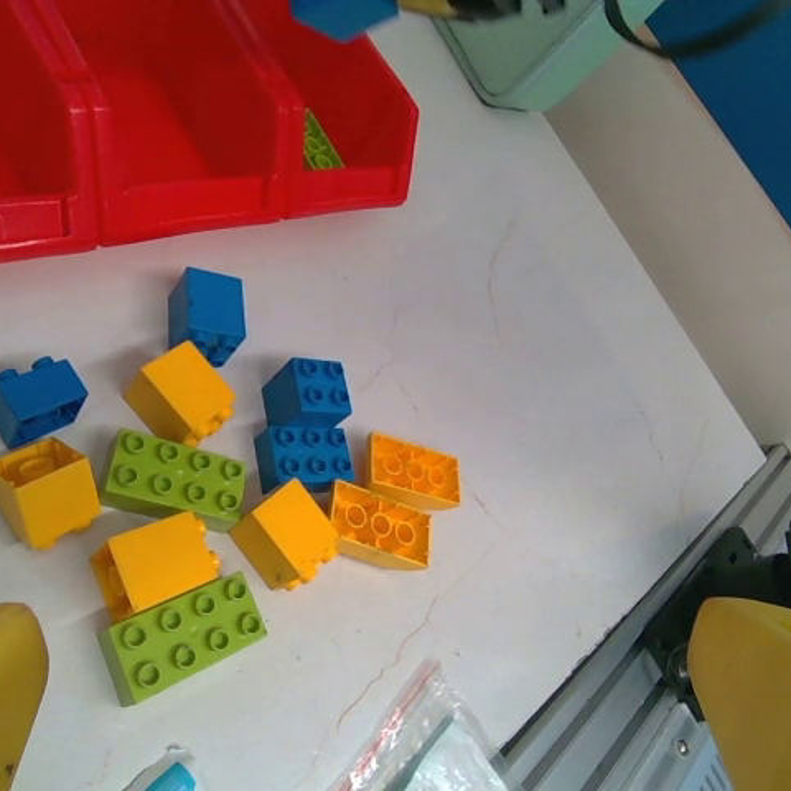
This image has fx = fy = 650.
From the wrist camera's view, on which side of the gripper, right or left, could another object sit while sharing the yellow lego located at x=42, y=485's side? left
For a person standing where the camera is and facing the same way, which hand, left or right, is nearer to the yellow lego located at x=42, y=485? left
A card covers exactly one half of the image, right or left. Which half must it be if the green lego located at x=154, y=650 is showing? right
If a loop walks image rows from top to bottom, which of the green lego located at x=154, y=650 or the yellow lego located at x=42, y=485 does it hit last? the green lego
